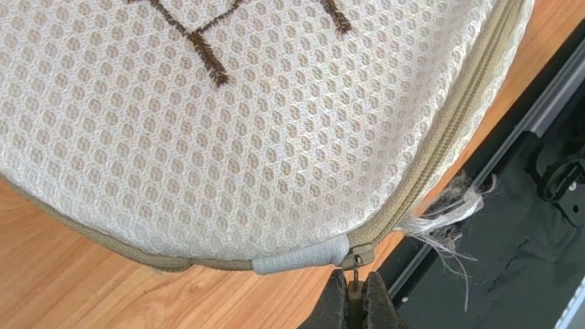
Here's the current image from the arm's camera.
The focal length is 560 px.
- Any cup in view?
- No.
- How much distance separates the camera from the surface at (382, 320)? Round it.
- 10 cm.
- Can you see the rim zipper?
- Yes.
